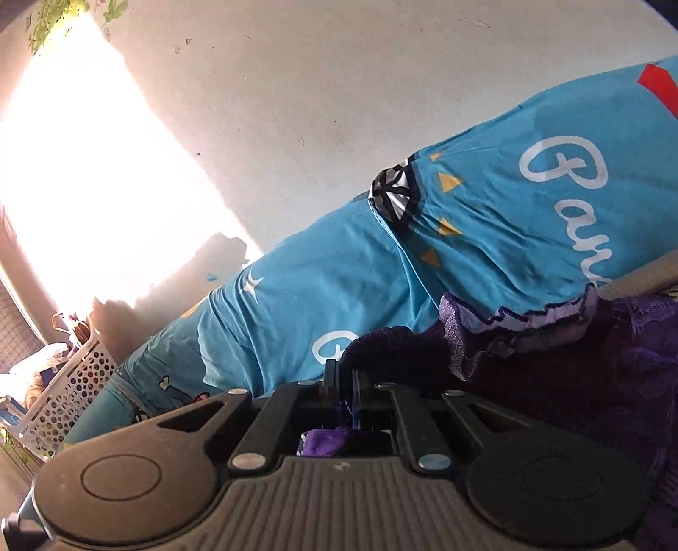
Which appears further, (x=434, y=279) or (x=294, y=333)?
(x=294, y=333)

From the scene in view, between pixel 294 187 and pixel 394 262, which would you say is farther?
pixel 294 187

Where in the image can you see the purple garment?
(571, 364)

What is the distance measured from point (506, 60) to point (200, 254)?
51.0 centimetres

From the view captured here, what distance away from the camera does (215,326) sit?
0.424 m

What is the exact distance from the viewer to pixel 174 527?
0.114ft

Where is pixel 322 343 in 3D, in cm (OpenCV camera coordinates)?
(-2.1, 5.7, 35.9)

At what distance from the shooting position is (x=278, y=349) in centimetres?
38.8

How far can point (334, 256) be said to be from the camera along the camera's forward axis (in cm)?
31.8

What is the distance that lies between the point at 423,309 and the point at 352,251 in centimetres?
8.8

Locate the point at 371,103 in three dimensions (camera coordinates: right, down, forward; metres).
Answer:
(0.034, -0.210, 0.302)

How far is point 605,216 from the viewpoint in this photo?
19.9 cm

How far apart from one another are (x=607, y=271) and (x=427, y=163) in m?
0.200

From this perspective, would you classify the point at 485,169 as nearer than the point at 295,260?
Yes

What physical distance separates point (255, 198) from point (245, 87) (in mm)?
153

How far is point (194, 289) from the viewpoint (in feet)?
1.726

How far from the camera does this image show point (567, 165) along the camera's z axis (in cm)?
20.1

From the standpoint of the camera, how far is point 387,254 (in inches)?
11.56
